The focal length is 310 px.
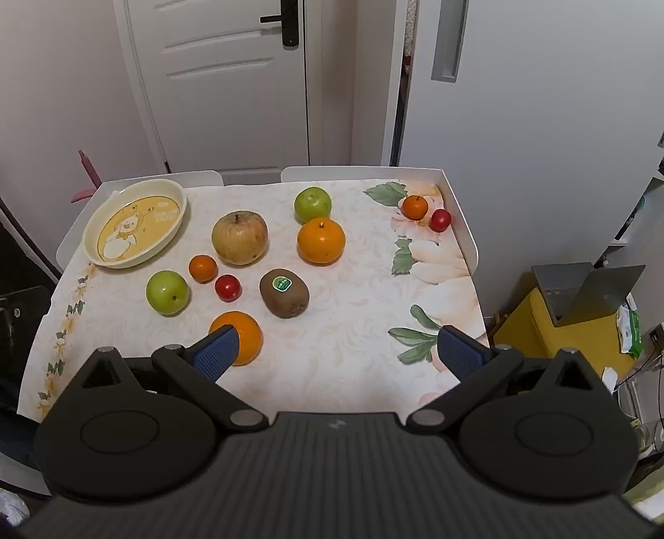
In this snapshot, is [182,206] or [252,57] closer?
[182,206]

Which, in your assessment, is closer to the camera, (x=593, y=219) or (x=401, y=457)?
(x=401, y=457)

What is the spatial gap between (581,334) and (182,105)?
5.738 feet

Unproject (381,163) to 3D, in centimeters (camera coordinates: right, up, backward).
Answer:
(8.7, 18.1, -56.7)

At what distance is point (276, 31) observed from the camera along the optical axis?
95.2 cm

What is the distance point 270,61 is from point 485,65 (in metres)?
0.95

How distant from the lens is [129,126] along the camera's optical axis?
1095mm

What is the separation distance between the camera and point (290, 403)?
286mm

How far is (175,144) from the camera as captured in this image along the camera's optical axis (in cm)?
131.7

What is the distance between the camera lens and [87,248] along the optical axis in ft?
1.23

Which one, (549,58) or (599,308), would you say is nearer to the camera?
(549,58)

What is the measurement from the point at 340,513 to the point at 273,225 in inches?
17.08

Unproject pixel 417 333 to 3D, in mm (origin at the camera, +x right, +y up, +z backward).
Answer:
(94, -87, -337)

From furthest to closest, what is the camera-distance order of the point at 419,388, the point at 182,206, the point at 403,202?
the point at 403,202 → the point at 182,206 → the point at 419,388

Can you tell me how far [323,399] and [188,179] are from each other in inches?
16.65

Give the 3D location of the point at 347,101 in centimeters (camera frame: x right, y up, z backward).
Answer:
(5.2, 66.8, -120.7)

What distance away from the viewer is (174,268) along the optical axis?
393 millimetres

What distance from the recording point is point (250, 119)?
1256mm

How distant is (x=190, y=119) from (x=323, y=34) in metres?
0.71

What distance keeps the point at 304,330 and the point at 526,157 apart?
1.872ft

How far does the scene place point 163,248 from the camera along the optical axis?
0.42 m

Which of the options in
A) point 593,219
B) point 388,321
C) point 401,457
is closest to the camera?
point 401,457

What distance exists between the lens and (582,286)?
0.56m
